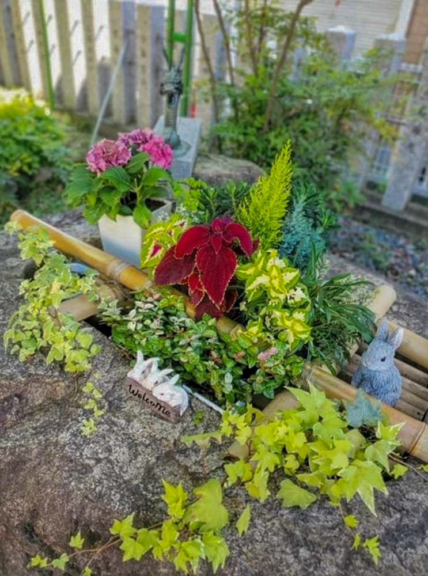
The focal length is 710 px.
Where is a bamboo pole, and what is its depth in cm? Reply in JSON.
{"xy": [107, 264], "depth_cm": 147.4}
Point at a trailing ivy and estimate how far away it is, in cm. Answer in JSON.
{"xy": [46, 305], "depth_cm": 130.0}
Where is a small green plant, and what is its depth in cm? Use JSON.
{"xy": [268, 461], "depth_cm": 107.5}
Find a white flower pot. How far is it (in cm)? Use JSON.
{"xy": [128, 234], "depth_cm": 152.8}
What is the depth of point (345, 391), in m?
1.22
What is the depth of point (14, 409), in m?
1.22
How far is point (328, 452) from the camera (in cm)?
106.7
